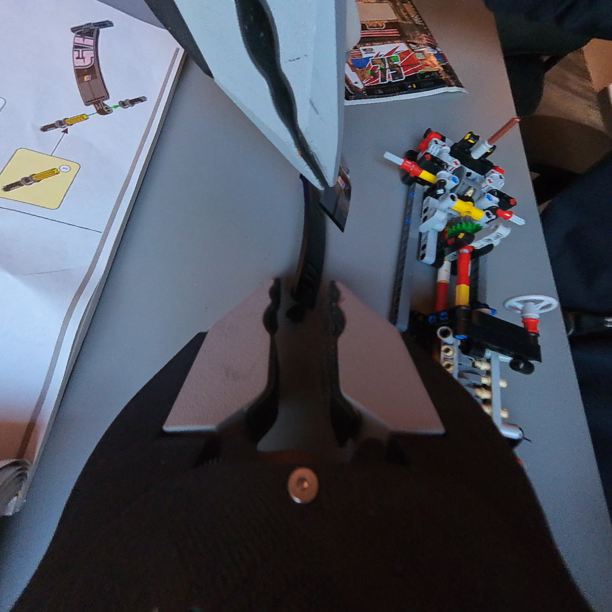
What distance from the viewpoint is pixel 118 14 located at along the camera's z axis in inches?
6.44

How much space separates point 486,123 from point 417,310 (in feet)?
0.767

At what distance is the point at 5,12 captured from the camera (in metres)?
0.142

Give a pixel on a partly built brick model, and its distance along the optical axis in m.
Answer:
[463, 231], 0.167 m

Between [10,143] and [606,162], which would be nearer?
[10,143]

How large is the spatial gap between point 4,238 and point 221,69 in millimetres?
121

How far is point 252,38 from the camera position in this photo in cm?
9.6

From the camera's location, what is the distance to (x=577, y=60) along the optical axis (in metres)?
2.148

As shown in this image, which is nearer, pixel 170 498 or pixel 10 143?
pixel 170 498

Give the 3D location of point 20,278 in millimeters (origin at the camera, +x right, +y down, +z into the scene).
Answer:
(-126, -12, 113)

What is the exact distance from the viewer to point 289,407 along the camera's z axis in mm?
140

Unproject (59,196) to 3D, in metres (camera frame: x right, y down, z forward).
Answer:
(-0.122, -0.054, 0.127)

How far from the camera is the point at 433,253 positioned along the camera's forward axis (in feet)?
0.601

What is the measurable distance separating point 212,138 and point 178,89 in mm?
40

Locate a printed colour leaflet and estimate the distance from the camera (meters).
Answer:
(397, 73), 0.239 meters

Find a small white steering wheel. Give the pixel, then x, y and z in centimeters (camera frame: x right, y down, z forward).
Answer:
(531,300), at (12.7, -0.3, 14.5)

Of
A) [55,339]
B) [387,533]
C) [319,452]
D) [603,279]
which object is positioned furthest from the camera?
[603,279]

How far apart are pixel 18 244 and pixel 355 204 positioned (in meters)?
0.188

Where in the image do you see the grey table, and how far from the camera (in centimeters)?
(198, 231), 14.8 centimeters

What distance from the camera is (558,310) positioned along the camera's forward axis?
8.90 inches

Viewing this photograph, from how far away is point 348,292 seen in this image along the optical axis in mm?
118

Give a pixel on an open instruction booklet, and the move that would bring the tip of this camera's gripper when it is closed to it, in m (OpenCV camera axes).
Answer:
(66, 149), offset (-0.125, -0.067, -0.018)
